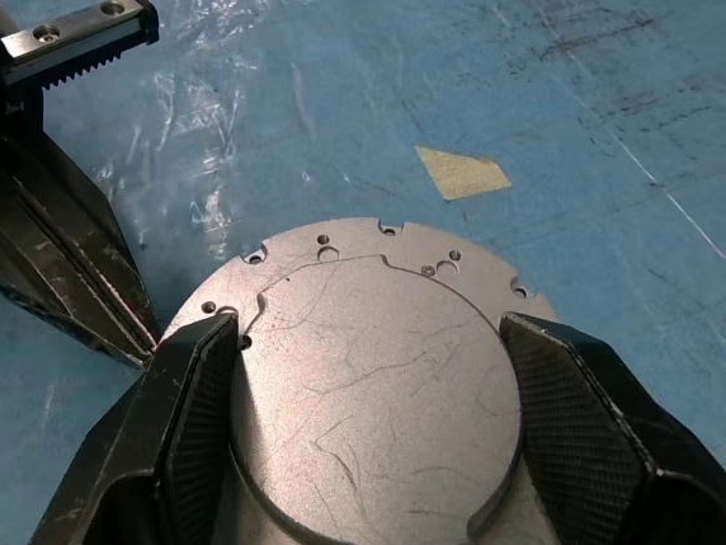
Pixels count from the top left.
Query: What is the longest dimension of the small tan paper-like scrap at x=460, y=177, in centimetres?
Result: 2.9 centimetres.
